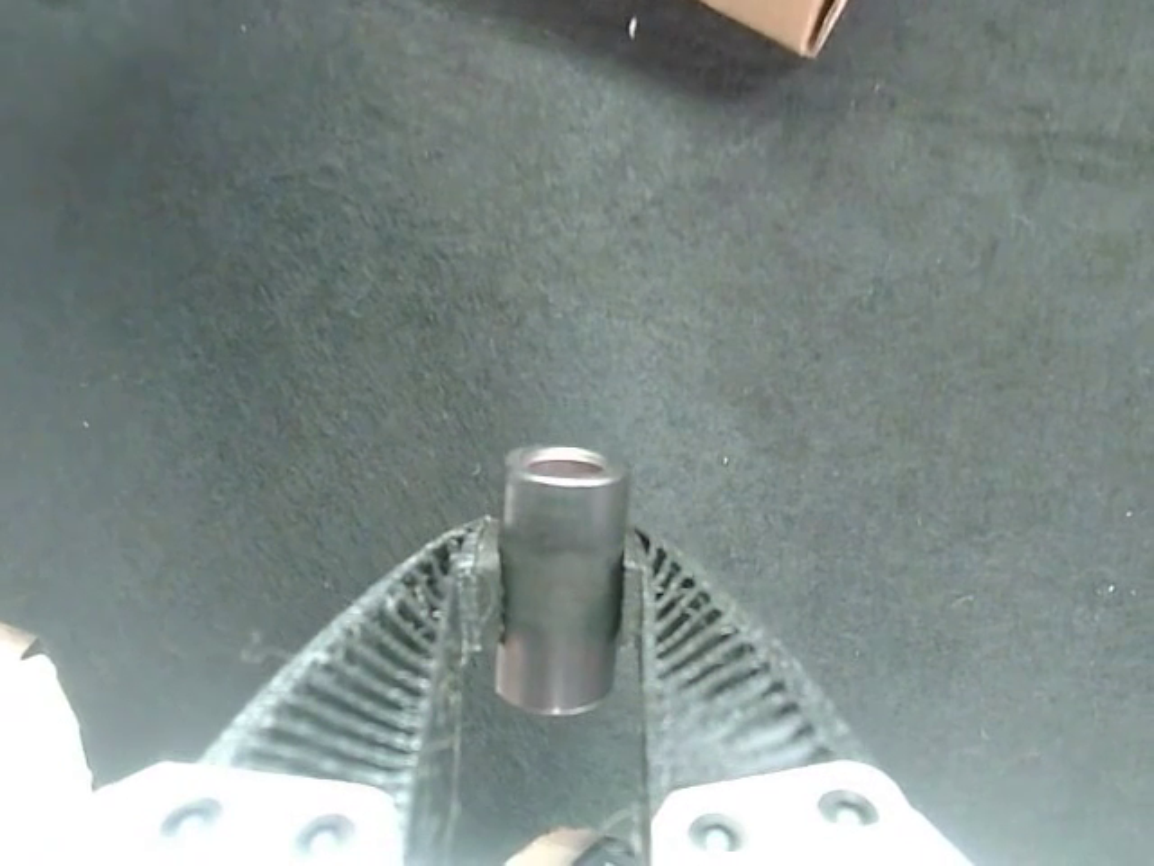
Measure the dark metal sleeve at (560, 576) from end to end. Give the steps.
Physical size ≈ 4.1 cm
Edges: (553, 712), (568, 447)
Size in pixels = sqrt((568 - 553)^2 + (712 - 447)^2) = 265 px
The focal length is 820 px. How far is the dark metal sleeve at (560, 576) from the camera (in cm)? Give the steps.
Depth = focal length * physical size / size in pixels = 820 * 4.1 / 265 = 12.7 cm
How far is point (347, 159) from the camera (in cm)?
24.5
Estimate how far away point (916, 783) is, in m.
0.218
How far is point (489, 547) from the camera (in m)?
0.126
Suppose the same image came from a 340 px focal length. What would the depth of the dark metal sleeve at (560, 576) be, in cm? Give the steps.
Depth = focal length * physical size / size in pixels = 340 * 4.1 / 265 = 5.3 cm
